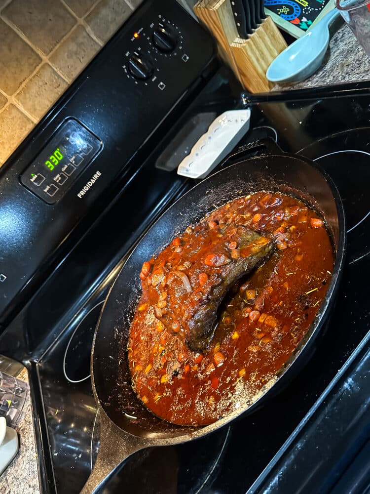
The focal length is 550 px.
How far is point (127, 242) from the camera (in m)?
1.105
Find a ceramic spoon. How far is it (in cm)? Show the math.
Location: (303, 54)
Opposite edges: (276, 81), (340, 14)
Apparent size = √((340 − 276)² + (81 − 14)²) = 93 px
True size ≈ 17.9 cm
Depth = focal length × true size / apparent size = 550 × 17.9 / 93 = 105.9 cm
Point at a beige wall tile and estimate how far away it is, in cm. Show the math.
Location: (74, 53)
Opposite edges: (60, 72), (88, 34)
Apparent size = √((88 − 60)² + (72 − 34)²) = 47 px
True size ≈ 8.3 cm
Depth = focal length × true size / apparent size = 550 × 8.3 / 47 = 97.1 cm
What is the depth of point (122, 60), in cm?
97.6
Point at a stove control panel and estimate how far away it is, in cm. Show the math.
Location: (61, 161)
Opposite edges: (34, 192), (87, 129)
Apparent size = √((87 − 34)² + (192 − 129)²) = 82 px
True size ≈ 14.1 cm
Depth = focal length × true size / apparent size = 550 × 14.1 / 82 = 94.6 cm
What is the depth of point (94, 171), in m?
0.978
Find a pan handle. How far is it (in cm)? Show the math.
Location: (253, 150)
Opposite edges: (221, 164), (277, 144)
Apparent size = √((277 − 221)² + (164 − 144)²) = 59 px
True size ≈ 10.5 cm
Depth = focal length × true size / apparent size = 550 × 10.5 / 59 = 97.9 cm
